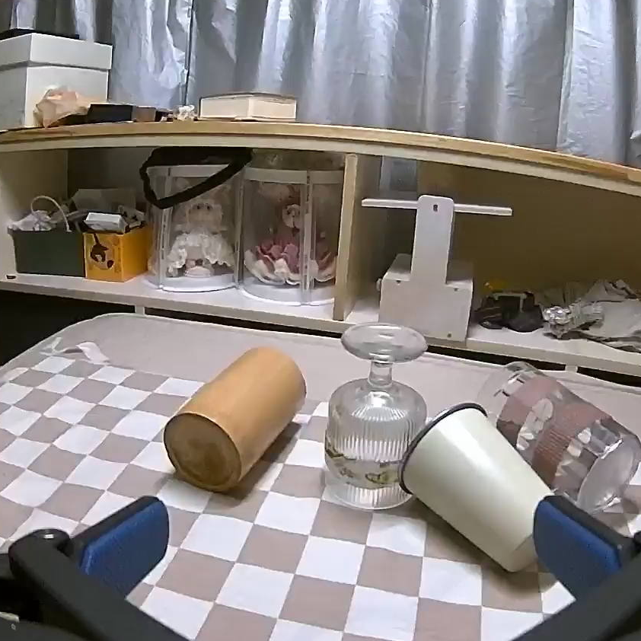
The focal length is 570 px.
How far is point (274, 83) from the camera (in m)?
1.023
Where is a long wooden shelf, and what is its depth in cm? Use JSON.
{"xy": [344, 228], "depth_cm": 80.4}
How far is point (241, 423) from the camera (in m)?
0.408
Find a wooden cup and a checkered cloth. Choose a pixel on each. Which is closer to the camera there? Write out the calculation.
Wooden cup: pixel (234, 419), depth: about 40.5 cm
Checkered cloth: pixel (283, 563), depth: about 35.8 cm
Comparison: 35.8 < 40.5
Closer to the camera: checkered cloth
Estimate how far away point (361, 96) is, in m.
1.031
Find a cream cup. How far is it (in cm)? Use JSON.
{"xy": [477, 487], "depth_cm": 36.3}
